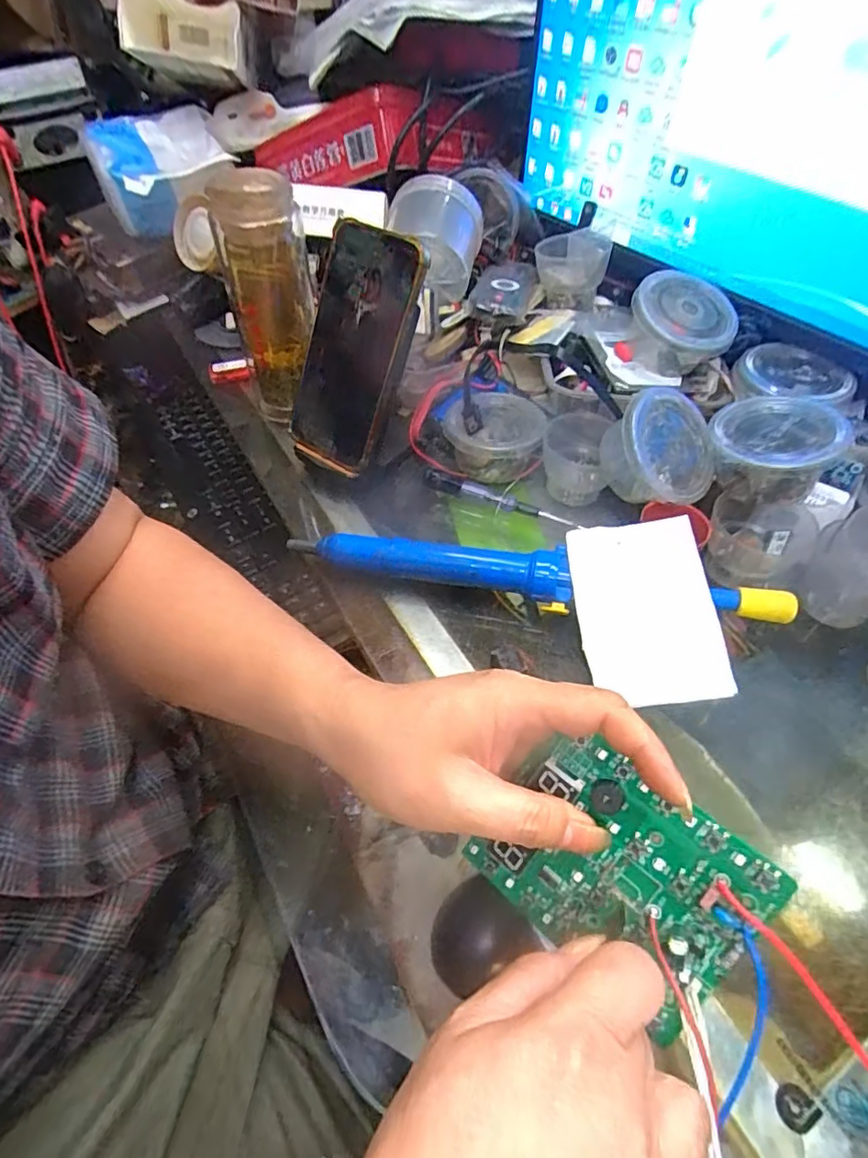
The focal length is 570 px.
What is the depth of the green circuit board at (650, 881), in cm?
24.8
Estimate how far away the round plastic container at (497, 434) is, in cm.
46.1
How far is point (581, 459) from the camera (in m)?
0.424
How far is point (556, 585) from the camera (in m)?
0.363
